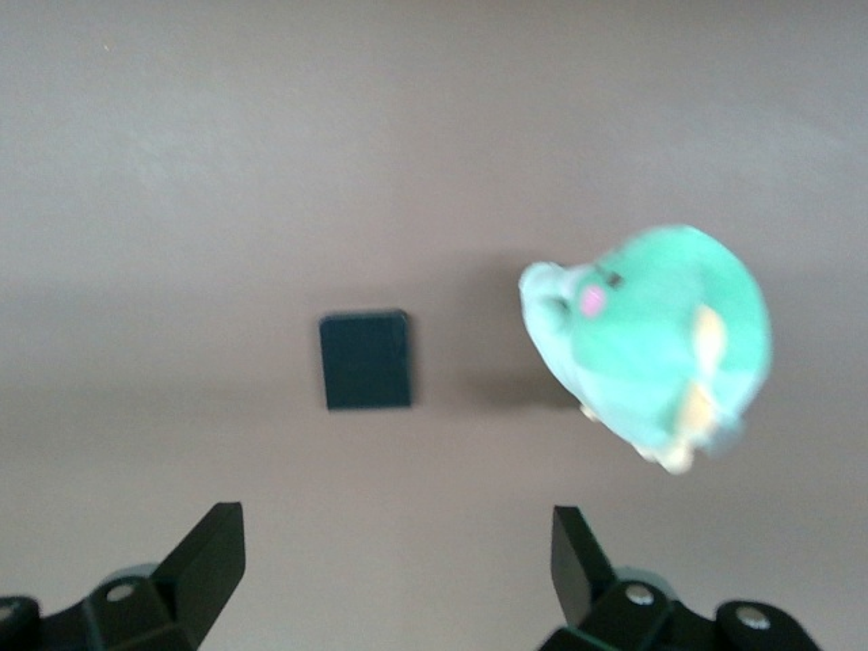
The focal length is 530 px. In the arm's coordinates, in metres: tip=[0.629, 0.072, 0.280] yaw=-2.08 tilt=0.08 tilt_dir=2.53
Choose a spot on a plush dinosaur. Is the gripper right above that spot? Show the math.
Plush dinosaur: pixel (655, 331)
Where the gripper would land: (423, 333)
Gap right in the image ≈ 0.121 m
Gap up in the image ≈ 0.036 m
Image right, in the arm's axes = (cos(yaw), sin(yaw)) = (cos(-2.08), sin(-2.08)) = (-0.487, -0.873)
Image up, in the arm's axes = (-sin(yaw), cos(yaw)) = (0.873, -0.487)
Move = gap right × image right + gap up × image up = 0.121 × (-0.487, -0.873) + 0.036 × (0.873, -0.487) = (-0.027, -0.123) m
Goal = tip + move = (0.629, 0.072) + (-0.027, -0.123) = (0.602, -0.051) m
Distance to move = √((-0.027)² + (-0.123)²) = 0.126 m
Lined up (within 0.02 m)? 0.126 ≥ 0.02, so no
